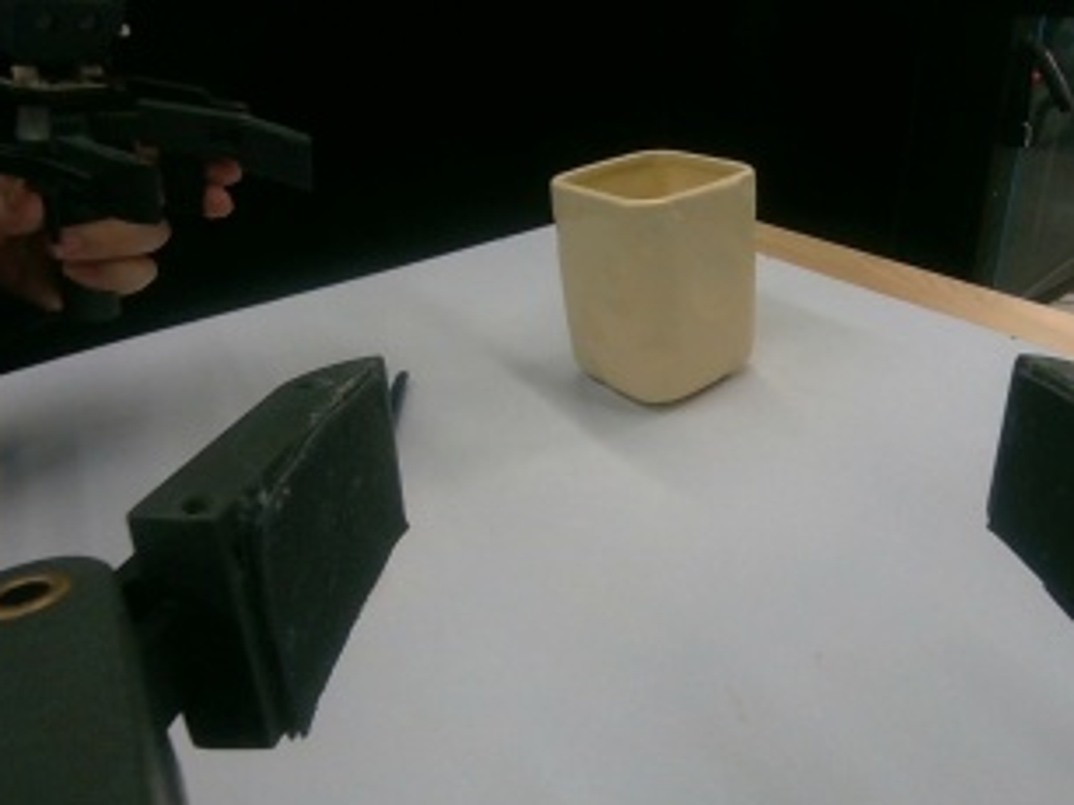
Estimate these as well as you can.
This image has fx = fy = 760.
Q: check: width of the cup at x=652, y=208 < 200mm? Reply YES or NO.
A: YES
